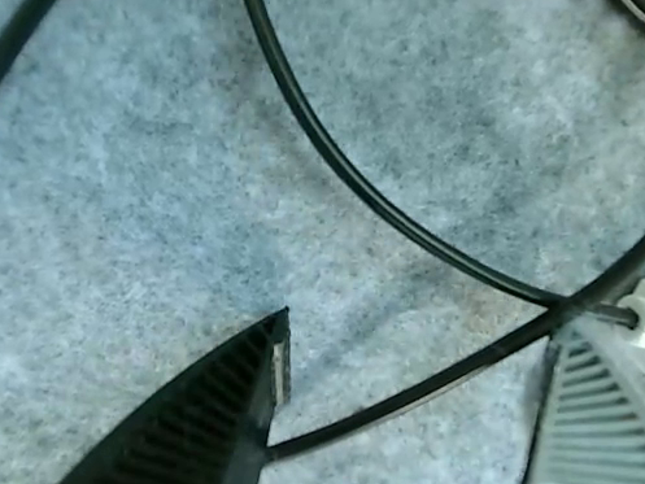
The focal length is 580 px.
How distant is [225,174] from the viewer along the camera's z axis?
11.6 centimetres

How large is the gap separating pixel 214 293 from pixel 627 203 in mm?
91

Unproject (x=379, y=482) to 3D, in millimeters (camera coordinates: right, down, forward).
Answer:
(14, 58, 140)

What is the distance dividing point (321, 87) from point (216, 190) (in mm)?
29

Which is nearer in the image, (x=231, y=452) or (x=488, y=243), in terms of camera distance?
(x=231, y=452)

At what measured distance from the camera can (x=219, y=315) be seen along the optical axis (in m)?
0.124

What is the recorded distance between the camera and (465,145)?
0.121 m

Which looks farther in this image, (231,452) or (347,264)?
(347,264)

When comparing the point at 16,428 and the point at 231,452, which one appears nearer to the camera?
the point at 231,452

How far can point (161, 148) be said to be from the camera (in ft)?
0.373

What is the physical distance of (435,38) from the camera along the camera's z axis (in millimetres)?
114

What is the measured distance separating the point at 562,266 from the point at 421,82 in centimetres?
5.2

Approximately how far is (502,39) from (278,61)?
45mm

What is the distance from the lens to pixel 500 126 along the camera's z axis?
12.0cm

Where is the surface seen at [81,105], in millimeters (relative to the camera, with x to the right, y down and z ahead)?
(-45, -25, 110)

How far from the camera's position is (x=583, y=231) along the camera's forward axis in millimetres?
129

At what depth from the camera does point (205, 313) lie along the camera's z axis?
0.124 metres

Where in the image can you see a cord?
[426,382]
